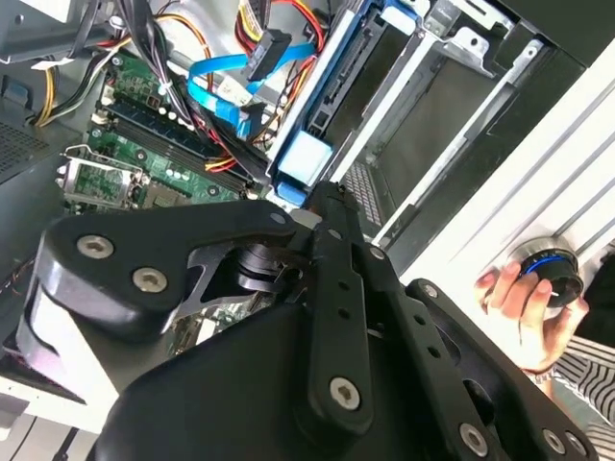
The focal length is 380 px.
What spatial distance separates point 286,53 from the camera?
0.232 meters

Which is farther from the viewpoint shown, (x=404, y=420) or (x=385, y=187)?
(x=385, y=187)

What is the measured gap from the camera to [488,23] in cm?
16.6

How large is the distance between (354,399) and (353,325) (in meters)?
0.019

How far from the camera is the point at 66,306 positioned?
0.065m

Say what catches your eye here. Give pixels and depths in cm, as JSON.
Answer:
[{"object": "disk", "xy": [306, 159], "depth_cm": 21.4}]

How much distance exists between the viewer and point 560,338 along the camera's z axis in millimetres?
434

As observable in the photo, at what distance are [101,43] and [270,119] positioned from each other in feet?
0.463

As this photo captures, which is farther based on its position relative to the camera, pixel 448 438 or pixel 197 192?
pixel 197 192

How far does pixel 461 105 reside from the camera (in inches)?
9.72

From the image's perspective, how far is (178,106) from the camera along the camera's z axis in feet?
0.922

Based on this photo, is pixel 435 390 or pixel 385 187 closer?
pixel 435 390

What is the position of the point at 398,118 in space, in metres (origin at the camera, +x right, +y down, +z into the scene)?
(0.086, -0.102, 0.353)

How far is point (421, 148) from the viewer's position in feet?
0.938

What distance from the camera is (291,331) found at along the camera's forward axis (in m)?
0.080

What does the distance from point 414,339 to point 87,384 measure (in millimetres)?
65

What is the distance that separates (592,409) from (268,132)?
0.836 metres

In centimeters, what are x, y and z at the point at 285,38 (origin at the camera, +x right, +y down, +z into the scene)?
(-0.9, -8.3, 16.5)
